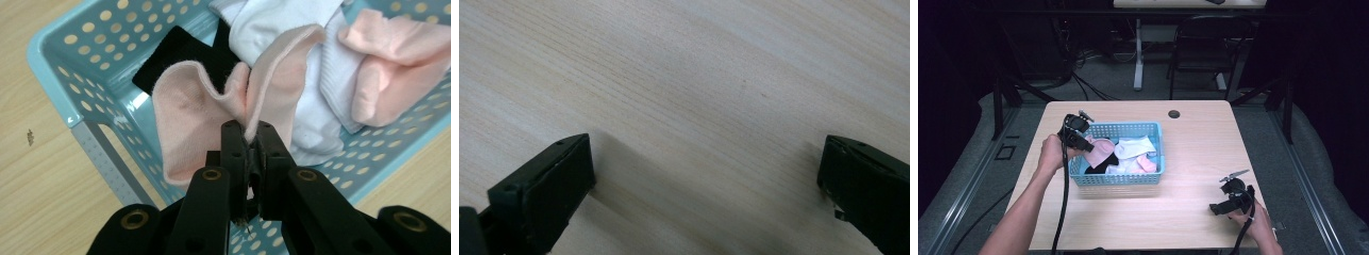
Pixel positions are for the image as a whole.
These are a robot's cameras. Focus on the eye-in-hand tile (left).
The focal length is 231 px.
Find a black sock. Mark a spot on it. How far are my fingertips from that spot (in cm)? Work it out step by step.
Where the fingertips would meet: at (246, 140), depth ≈ 11.2 cm
Black sock: at (181, 50), depth ≈ 22.2 cm
Ahead = object depth − fingertip depth = 22.2 − 11.2 = 11.0 cm
Right of the fingertips ≈ -5.2 cm
Down from the fingertips ≈ -8.1 cm
Total distance = √(ahead² + right² + down²) = √(11.0² + (-5.2)² + (-8.1)²) = 14.6 cm
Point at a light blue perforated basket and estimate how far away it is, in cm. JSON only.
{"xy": [58, 68], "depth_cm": 15.6}
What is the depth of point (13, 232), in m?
0.214
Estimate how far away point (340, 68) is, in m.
0.214
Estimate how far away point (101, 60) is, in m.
0.198
